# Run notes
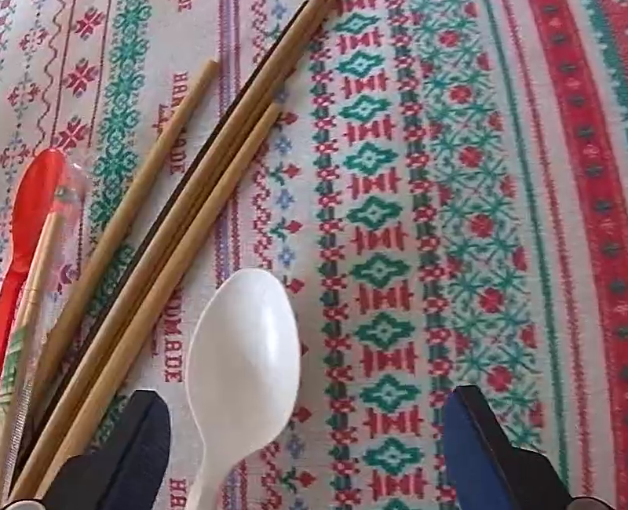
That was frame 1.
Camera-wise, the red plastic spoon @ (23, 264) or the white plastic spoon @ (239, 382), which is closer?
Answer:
The white plastic spoon
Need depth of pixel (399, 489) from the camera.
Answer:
Approximately 15.4 centimeters
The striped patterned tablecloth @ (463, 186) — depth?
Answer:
Approximately 17.1 centimeters
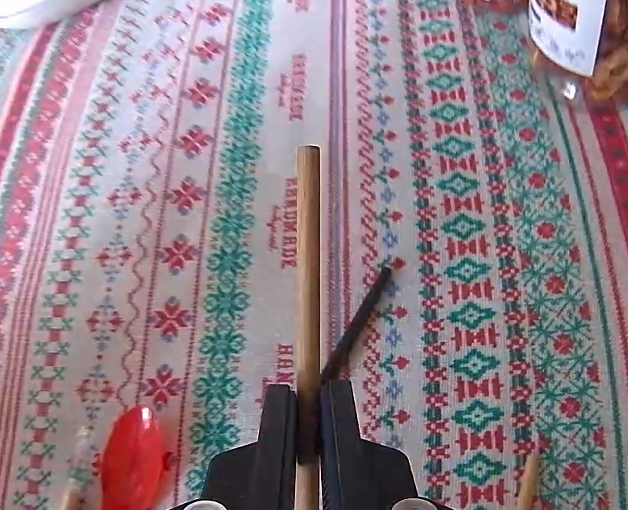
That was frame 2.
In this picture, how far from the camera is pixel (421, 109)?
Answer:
Approximately 24.4 centimeters
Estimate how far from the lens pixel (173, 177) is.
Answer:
Approximately 26.0 centimeters
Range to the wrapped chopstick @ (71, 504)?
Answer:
Approximately 20.1 centimeters
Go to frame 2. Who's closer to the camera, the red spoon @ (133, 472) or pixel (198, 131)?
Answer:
The red spoon @ (133, 472)
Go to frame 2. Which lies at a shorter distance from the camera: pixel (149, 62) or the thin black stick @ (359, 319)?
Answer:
The thin black stick @ (359, 319)
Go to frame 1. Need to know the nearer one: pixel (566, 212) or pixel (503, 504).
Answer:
Pixel (503, 504)
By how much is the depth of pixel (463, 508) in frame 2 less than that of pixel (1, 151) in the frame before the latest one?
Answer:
5.2 centimeters
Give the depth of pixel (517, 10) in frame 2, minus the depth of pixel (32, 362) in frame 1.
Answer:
6.8 centimeters
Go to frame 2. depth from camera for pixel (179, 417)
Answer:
Approximately 20.8 centimeters
